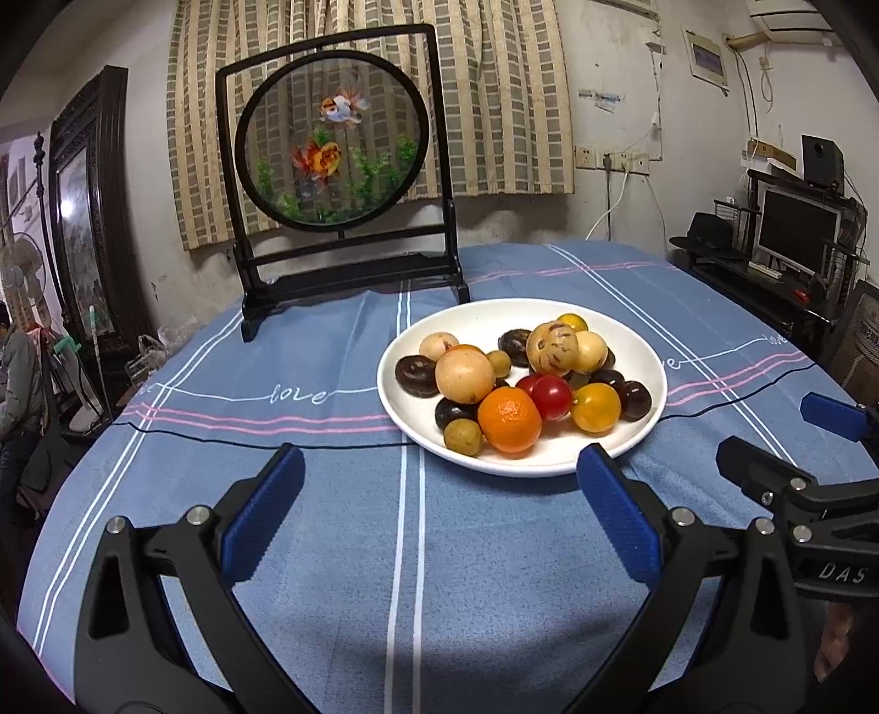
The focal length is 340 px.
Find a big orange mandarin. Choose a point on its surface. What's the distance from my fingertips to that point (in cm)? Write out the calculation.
Where the fingertips would meet: pixel (438, 436), depth ≈ 13.1 cm
Big orange mandarin: pixel (511, 422), depth ≈ 21.1 cm
Ahead = object depth - fingertip depth = 21.1 - 13.1 = 8.0 cm
Right of the fingertips ≈ 4.7 cm
Down from the fingertips ≈ 1.3 cm
Total distance = √(ahead² + right² + down²) = √(8.0² + 4.7² + 1.3²) = 9.4 cm
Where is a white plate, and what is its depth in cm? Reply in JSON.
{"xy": [477, 323], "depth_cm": 38.3}
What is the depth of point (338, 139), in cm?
41.5
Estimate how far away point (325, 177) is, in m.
0.442
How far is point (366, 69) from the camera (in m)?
0.365
